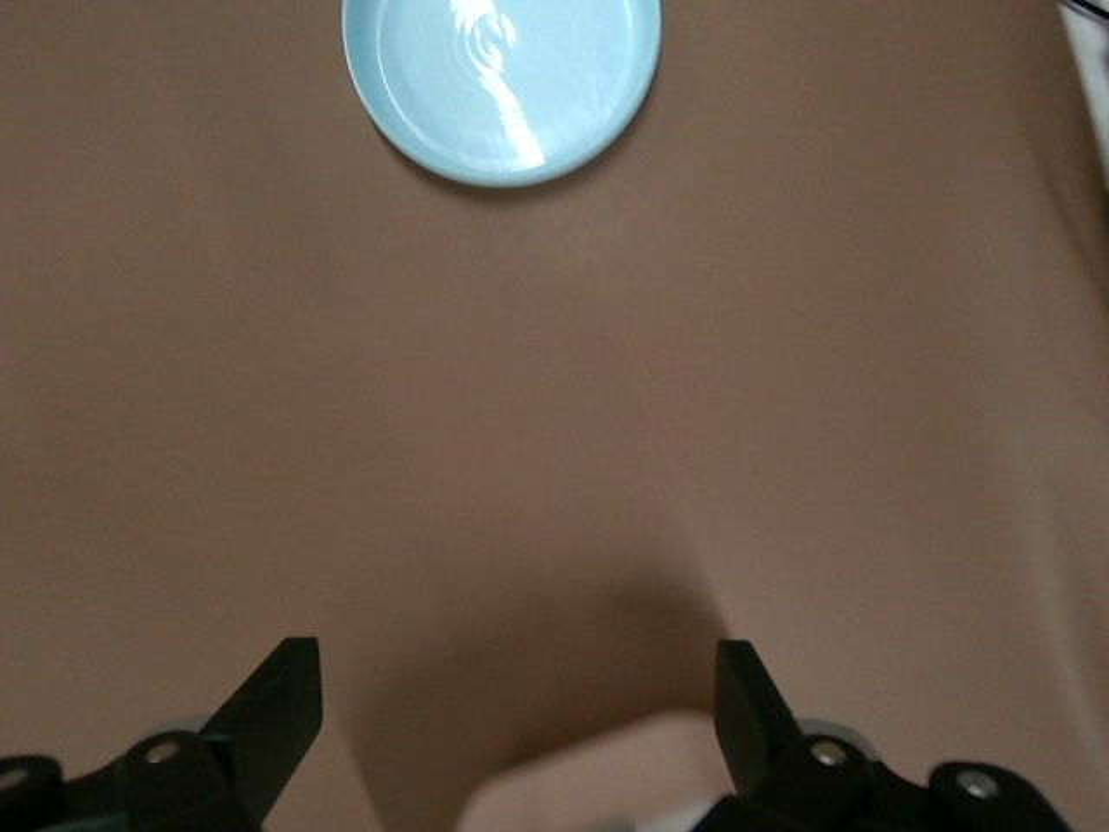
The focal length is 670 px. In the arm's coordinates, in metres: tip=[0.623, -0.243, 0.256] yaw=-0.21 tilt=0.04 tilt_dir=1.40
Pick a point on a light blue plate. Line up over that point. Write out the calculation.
Light blue plate: at (503, 94)
Going straight down, the gripper lands at: (545, 504)
Error right in the picture ≈ -0.020 m
Error up in the picture ≈ 0.251 m
Picture right, in the arm's axes = (cos(yaw), sin(yaw)) = (cos(-0.21), sin(-0.21)) = (0.978, -0.208)
Picture up, in the arm's axes = (-sin(yaw), cos(yaw)) = (0.208, 0.978)
Move = error right * picture right + error up * picture up = -0.020 * (0.978, -0.208) + 0.251 * (0.208, 0.978) = (0.033, 0.250) m
Target = tip + move = (0.623, -0.243) + (0.033, 0.250) = (0.656, 0.007) m
Distance to move = sqrt(0.033^2 + 0.250^2) = 0.252 m
Lined up to begin with (within 0.02 m)? 0.252 >= 0.02, so no
